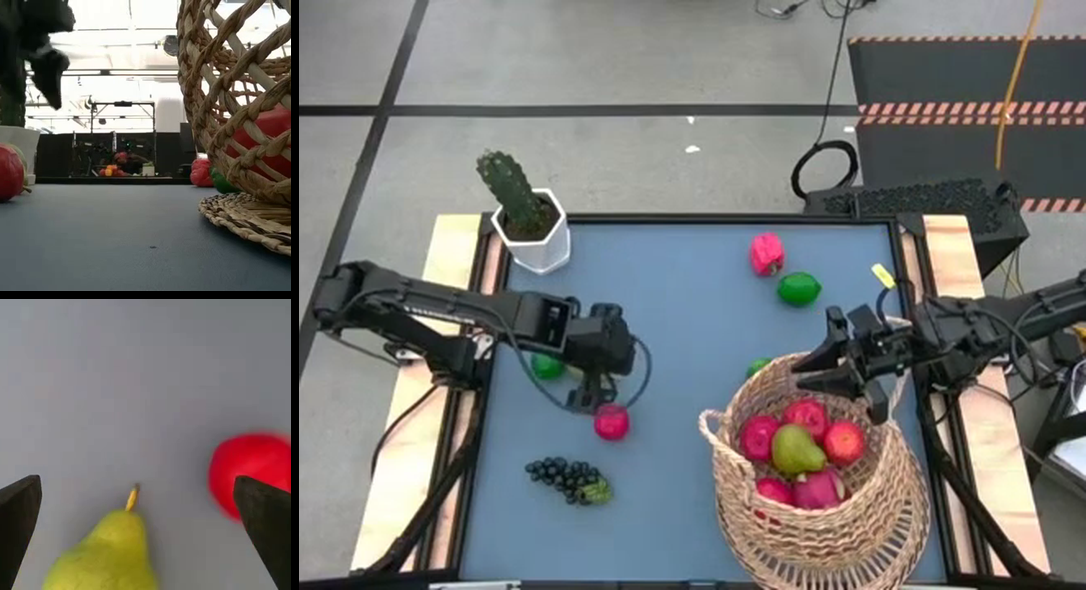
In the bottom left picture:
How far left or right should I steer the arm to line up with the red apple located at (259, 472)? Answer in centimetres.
About 7.7 cm right.
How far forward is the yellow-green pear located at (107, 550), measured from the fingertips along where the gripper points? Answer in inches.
1.9 in ahead.
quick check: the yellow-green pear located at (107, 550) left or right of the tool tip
The yellow-green pear located at (107, 550)? left.
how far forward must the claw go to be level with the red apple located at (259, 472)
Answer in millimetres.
Something like 49 mm.
